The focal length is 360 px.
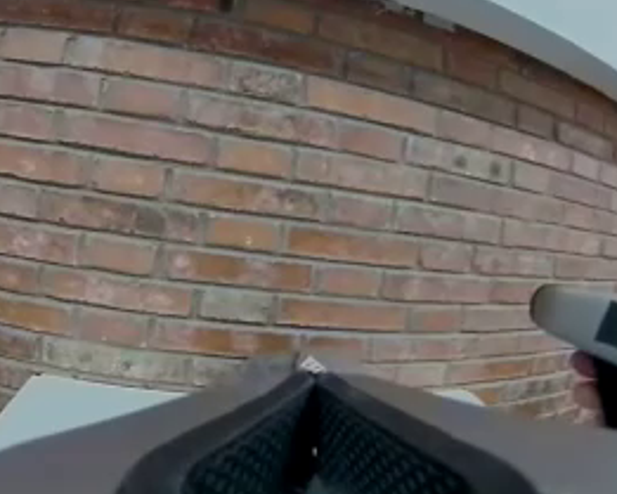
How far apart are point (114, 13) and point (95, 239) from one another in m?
0.347

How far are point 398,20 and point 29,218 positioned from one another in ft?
2.236

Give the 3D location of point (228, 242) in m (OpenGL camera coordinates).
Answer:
(-0.123, 0.006, -0.538)

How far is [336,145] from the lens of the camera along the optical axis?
0.546m

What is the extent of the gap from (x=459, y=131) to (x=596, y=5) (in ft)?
1.233

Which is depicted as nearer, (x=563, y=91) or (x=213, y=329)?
(x=213, y=329)

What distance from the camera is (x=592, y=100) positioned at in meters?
0.661

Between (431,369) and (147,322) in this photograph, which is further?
(431,369)

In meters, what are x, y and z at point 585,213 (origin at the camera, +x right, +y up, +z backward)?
(0.649, 0.061, -0.712)

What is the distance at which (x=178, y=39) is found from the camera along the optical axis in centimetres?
45.8

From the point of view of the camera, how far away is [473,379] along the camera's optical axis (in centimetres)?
71.1

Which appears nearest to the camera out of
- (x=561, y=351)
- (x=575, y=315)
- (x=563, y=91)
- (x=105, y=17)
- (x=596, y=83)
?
(x=575, y=315)

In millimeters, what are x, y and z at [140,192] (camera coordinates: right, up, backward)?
(-248, 76, -493)

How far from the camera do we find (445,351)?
0.675 metres

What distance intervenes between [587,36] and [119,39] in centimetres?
78.6

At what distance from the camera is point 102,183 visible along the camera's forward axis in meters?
0.478

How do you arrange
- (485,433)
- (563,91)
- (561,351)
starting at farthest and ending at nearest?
1. (561,351)
2. (563,91)
3. (485,433)

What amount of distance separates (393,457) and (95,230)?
537mm

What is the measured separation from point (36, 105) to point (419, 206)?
2.103 feet

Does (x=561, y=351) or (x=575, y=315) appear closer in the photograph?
(x=575, y=315)

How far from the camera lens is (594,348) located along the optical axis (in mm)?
124

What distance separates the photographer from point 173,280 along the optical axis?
53.0 cm

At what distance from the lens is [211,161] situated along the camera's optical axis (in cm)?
50.8
